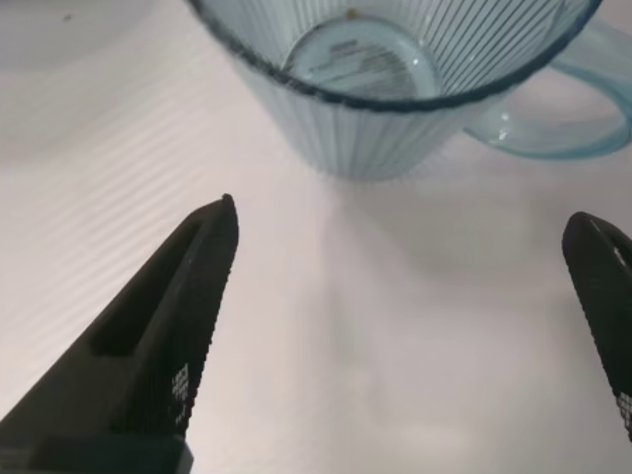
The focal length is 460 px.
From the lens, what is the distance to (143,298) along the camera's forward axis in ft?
0.294

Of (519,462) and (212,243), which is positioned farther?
(519,462)

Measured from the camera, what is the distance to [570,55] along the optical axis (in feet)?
0.611

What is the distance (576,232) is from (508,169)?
0.075 m

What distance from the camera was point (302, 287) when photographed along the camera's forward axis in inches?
7.26

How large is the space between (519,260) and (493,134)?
54 millimetres

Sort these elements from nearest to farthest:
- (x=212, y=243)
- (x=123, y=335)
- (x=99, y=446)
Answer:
(x=99, y=446) → (x=123, y=335) → (x=212, y=243)

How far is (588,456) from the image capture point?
17.7 centimetres

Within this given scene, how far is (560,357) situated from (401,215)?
0.292ft

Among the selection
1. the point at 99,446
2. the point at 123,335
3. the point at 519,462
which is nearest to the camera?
the point at 99,446

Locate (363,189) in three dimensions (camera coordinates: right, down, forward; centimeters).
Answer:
(2.0, -1.9, 18.6)

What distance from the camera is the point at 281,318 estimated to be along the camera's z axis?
184 mm

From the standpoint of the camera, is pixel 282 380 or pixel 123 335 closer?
pixel 123 335

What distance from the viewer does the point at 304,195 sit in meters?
0.186

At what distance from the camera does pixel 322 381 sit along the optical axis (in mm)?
182

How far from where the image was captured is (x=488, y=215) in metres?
0.184

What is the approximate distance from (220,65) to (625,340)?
0.170 metres

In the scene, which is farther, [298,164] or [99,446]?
[298,164]

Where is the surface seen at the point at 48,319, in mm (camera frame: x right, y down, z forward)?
(-103, 32, 187)

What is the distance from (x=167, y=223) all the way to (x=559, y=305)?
0.535 ft

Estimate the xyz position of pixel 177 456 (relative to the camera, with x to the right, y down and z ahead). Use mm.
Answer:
(-19, 30, 63)

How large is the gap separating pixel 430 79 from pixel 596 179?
3.23 inches

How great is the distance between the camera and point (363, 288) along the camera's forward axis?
0.184 m
